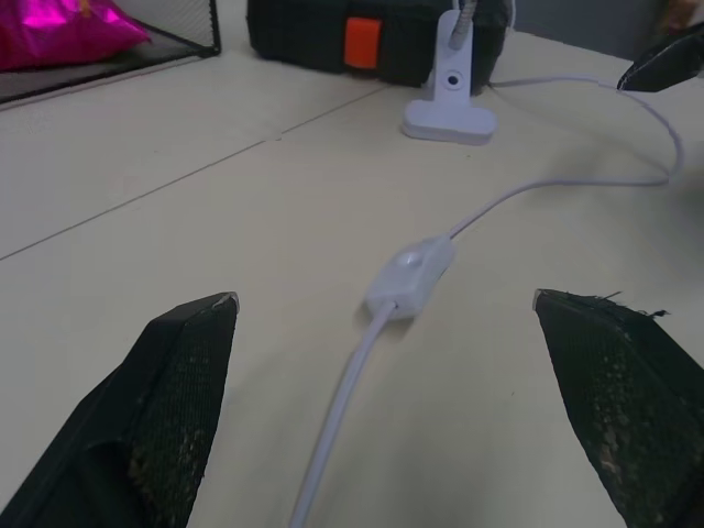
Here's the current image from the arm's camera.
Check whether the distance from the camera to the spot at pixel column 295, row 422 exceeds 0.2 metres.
no
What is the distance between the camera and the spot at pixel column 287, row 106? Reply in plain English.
0.355 metres from the camera.
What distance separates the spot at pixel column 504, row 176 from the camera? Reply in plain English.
I'd estimate 0.297 metres.
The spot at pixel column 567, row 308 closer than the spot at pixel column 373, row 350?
yes
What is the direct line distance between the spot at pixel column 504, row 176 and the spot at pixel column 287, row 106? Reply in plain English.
Straight line: 0.182 metres.
